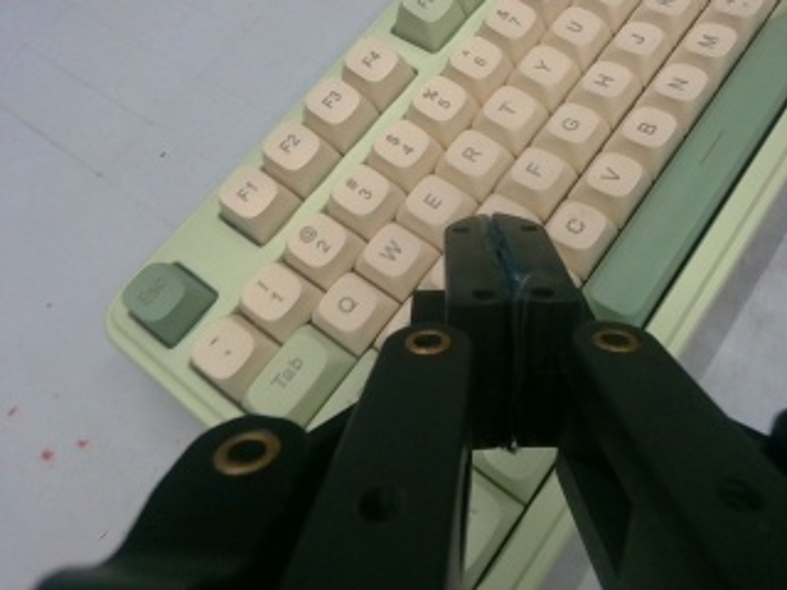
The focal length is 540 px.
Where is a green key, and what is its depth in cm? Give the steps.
Pixel: (168, 298)
Edge pixels: (138, 273), (195, 324)
Apparent size = √((195 - 138)² + (324 - 273)²) = 76 px
Actual size ≈ 2.0 cm
Distance from the camera = focal length × actual size / apparent size = 540 × 2.0 / 76 = 14.2 cm
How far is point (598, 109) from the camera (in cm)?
15.9
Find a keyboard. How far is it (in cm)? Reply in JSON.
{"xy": [613, 119], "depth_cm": 15.8}
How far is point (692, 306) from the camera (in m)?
0.139
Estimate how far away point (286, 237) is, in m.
0.156
